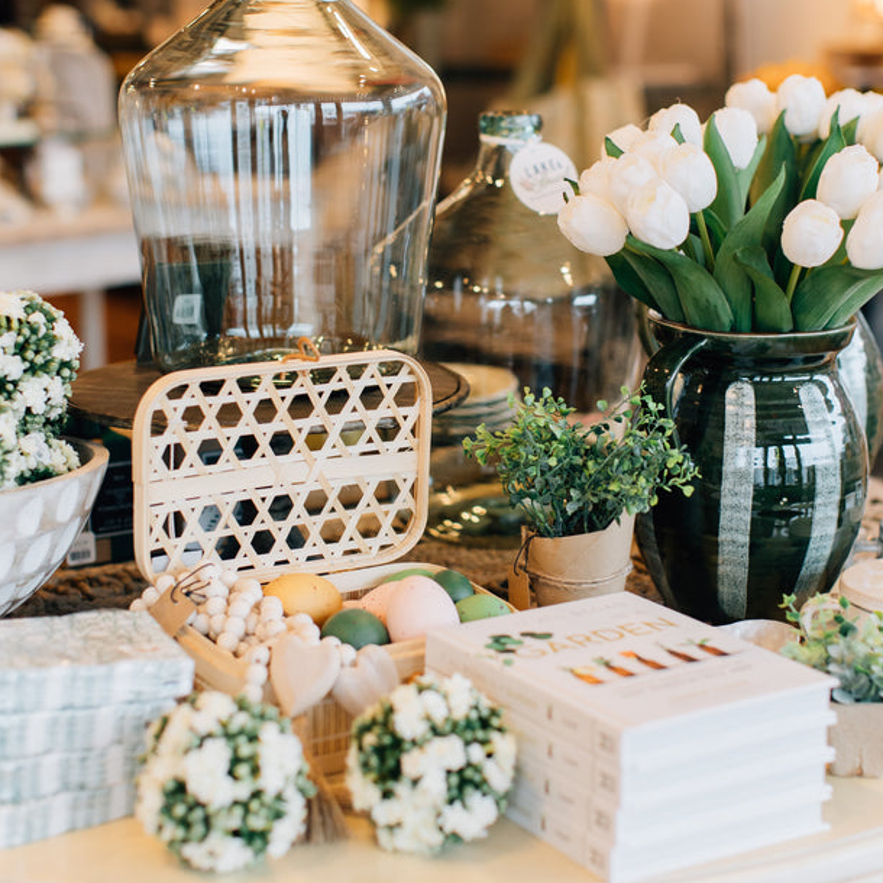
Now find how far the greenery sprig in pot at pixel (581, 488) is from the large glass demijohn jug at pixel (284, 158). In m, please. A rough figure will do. 0.4 m
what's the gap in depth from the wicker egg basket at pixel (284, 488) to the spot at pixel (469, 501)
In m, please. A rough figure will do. 0.3 m
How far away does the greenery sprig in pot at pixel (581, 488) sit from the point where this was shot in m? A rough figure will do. 1.7 m
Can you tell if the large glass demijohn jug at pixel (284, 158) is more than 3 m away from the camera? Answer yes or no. no
